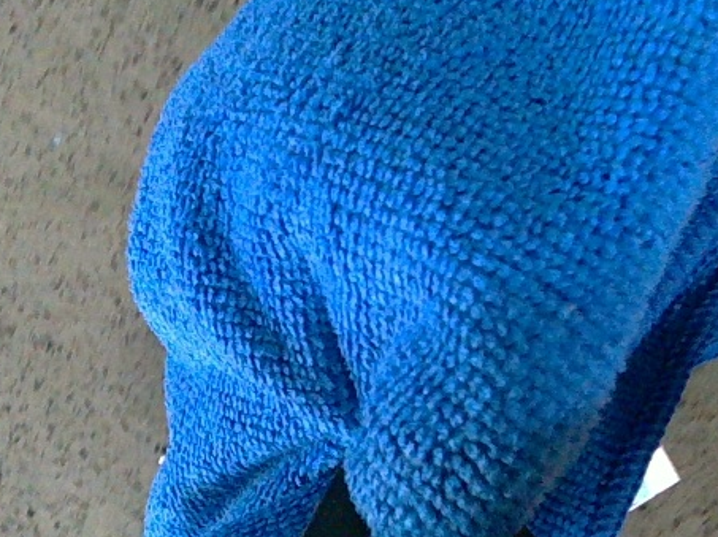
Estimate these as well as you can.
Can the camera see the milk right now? nope
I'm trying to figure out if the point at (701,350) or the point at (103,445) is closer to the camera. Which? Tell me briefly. Pretty sure it's the point at (701,350).
